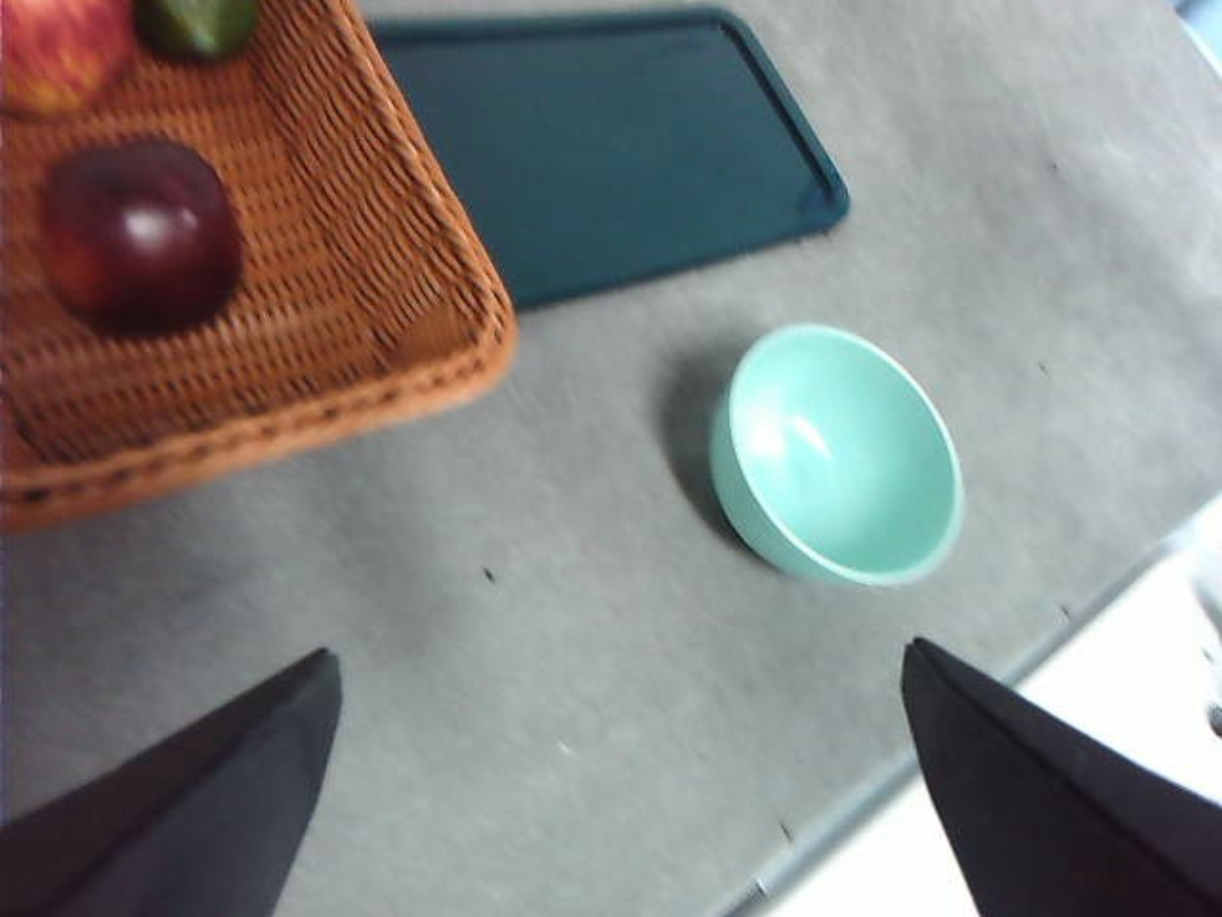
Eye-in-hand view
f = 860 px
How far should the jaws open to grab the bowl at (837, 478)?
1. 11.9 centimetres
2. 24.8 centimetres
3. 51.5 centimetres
1
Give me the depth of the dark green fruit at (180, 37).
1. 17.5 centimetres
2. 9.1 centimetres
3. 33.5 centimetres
3
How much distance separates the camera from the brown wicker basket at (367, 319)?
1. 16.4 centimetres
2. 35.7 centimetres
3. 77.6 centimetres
2
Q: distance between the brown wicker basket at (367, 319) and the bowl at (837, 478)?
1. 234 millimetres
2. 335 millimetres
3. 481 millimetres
1
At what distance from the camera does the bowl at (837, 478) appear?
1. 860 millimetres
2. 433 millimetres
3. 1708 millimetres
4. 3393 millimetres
2
